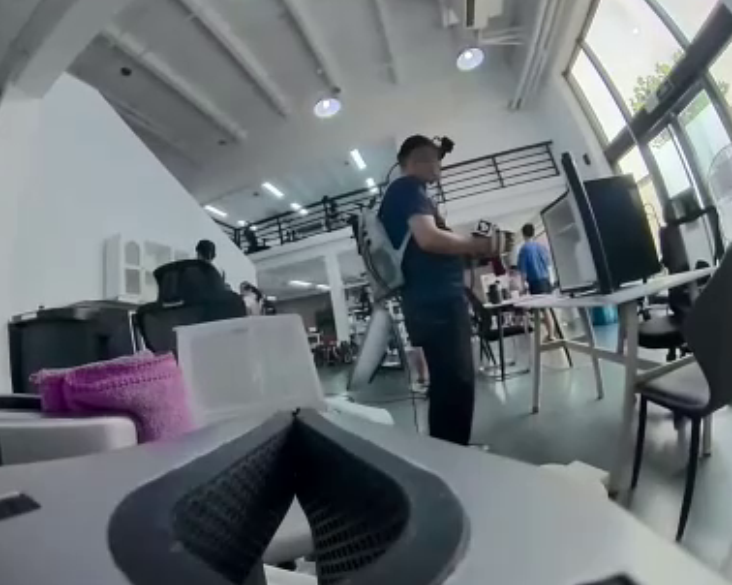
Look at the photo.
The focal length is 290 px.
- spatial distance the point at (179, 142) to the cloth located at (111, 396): 746cm.
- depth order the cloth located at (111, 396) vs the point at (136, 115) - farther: The point at (136, 115).
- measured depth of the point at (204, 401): 78cm.
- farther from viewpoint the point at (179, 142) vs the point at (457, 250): The point at (179, 142).
